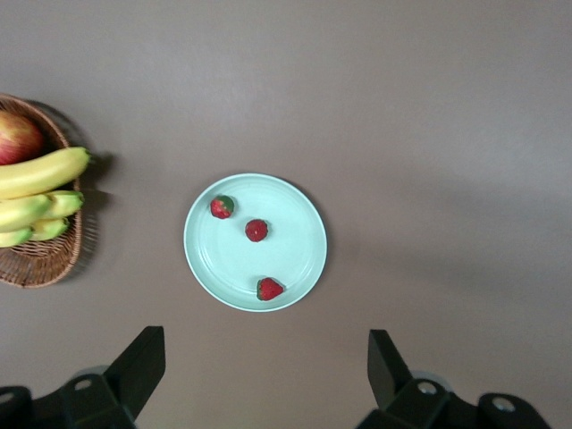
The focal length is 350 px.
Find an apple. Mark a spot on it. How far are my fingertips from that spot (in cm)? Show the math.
Where the fingertips would meet: at (267, 349), depth: about 16.4 cm
Apple: at (16, 137), depth: about 43.3 cm
Forward = object depth - fingertip depth = 43.3 - 16.4 = 26.9 cm
Right of the fingertips: about -33.3 cm
Down from the fingertips: about -16.5 cm
Distance = sqrt(forward^2 + right^2 + down^2) = sqrt(26.9^2 + (-33.3)^2 + (-16.5)^2) = 45.9 cm
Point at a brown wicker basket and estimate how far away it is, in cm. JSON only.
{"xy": [40, 264], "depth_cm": 53.4}
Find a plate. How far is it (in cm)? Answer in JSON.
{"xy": [223, 260], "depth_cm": 50.9}
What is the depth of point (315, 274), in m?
0.479
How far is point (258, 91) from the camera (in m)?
0.450
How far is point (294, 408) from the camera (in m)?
0.561
